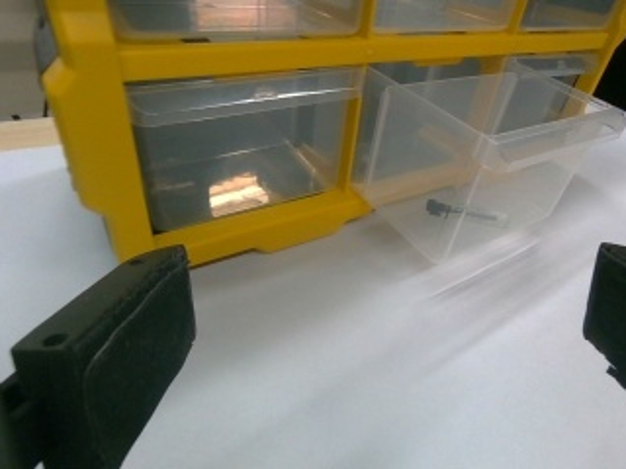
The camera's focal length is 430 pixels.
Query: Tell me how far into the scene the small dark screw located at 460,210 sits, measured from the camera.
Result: Roughly 8.1in
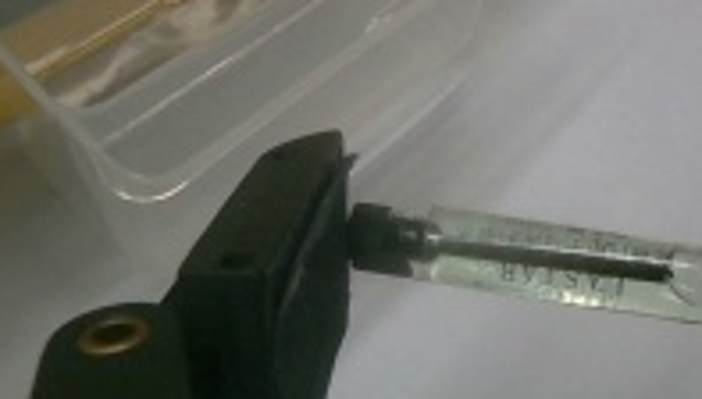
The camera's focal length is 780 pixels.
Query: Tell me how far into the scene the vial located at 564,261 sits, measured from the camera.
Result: Roughly 3.3in
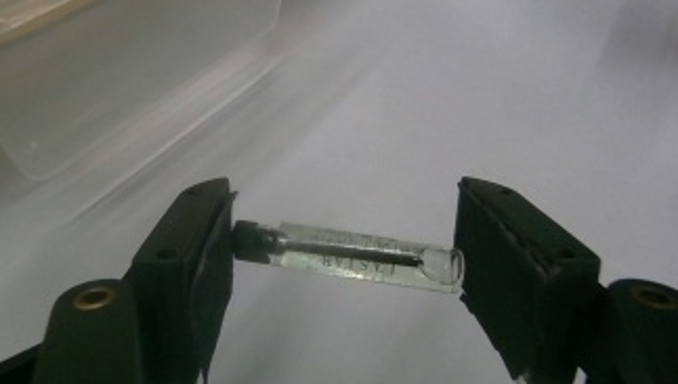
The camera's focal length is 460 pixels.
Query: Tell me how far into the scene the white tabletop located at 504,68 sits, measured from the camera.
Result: Roughly 9.9in
